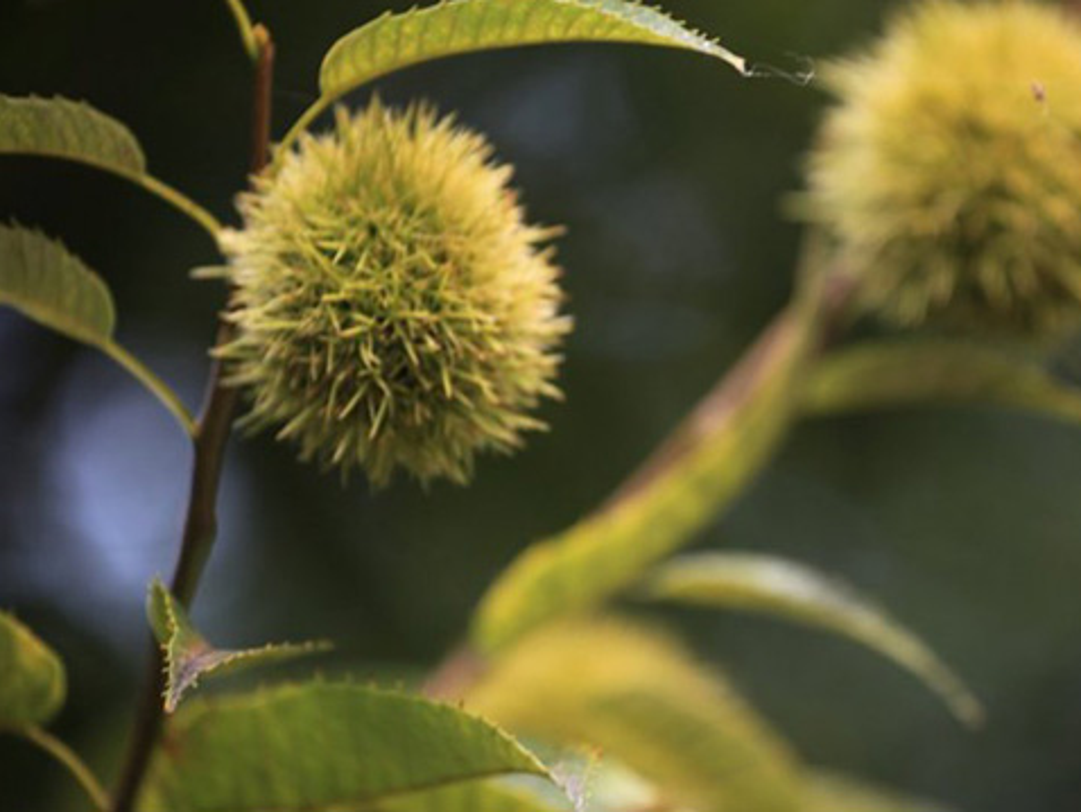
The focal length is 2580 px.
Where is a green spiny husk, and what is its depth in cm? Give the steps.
Location: (394, 297)
Edge pixels: (349, 111), (430, 478)
Apparent size = √((430 - 349)² + (478 - 111)²) = 376 px
Actual size ≈ 5.4 cm
Distance from the camera = focal length × actual size / apparent size = 2580 × 5.4 / 376 = 37.1 cm
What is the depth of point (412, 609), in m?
0.69
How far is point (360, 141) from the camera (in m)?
0.37
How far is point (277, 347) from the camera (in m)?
0.36
